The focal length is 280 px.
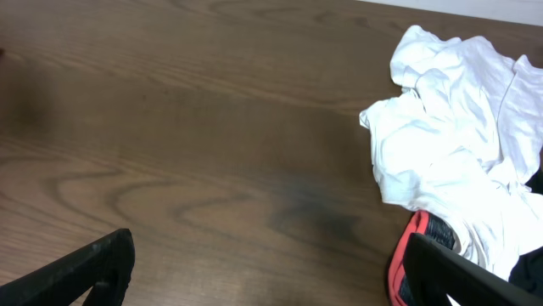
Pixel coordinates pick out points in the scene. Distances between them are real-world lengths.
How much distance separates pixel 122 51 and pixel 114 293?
1.859 feet

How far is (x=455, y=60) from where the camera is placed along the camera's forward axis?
50.5 cm

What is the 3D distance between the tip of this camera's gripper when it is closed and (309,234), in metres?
0.297

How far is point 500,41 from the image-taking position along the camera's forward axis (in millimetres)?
590

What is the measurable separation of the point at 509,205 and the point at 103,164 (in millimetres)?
578

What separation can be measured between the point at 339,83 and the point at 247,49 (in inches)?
7.69

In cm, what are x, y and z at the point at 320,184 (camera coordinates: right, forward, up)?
(7.7, 41.3, -4.8)

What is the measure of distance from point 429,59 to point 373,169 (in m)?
0.270

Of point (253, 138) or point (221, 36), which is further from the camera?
point (221, 36)

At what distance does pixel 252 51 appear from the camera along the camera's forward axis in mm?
548

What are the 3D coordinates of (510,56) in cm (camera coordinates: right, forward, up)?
(50.2, 56.7, 19.8)

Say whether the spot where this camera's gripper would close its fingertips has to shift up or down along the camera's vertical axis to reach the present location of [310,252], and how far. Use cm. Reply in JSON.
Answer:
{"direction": "down", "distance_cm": 9.8}

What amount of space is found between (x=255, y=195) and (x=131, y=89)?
0.300m

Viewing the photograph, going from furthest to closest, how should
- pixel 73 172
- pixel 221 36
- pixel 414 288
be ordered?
pixel 221 36, pixel 73 172, pixel 414 288

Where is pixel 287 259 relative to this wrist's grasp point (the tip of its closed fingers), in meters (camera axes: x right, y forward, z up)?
(0.024, 0.265, -0.106)

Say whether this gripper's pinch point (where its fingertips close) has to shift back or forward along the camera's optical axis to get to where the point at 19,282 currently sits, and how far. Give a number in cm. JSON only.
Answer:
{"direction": "back", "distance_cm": 3.5}

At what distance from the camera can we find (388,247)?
371mm

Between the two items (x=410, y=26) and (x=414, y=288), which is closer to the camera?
(x=414, y=288)

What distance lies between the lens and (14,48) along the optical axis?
532 millimetres

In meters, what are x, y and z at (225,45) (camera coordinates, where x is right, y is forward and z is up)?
(-0.088, 0.554, 0.214)

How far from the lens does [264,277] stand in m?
0.348

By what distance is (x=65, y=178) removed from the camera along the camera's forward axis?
0.405m

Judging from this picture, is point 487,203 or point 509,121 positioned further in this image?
point 509,121

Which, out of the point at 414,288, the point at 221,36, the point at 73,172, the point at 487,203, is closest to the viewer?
the point at 414,288

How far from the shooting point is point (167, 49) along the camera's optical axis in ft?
1.782

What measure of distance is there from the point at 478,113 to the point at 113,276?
0.546 metres

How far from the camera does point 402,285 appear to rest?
0.324 metres
